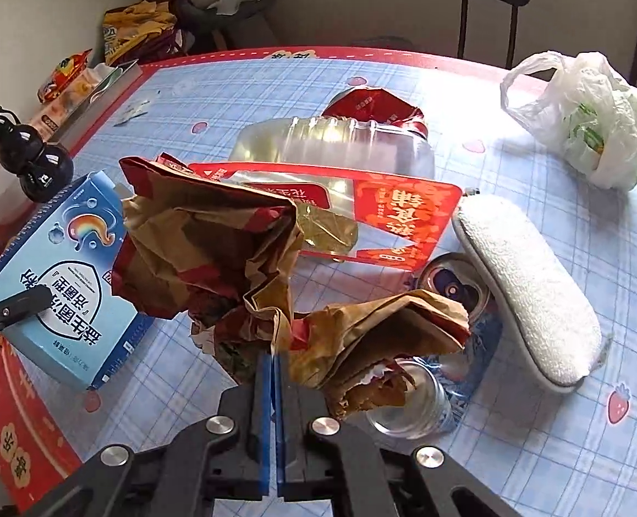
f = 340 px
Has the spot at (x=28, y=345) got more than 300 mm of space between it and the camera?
No.
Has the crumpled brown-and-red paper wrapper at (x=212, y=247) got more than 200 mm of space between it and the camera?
No.
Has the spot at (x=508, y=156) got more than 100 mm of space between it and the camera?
Yes.
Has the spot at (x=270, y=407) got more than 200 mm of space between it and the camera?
No.
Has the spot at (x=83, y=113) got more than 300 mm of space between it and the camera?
Yes.
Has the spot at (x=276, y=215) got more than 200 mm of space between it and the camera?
No.
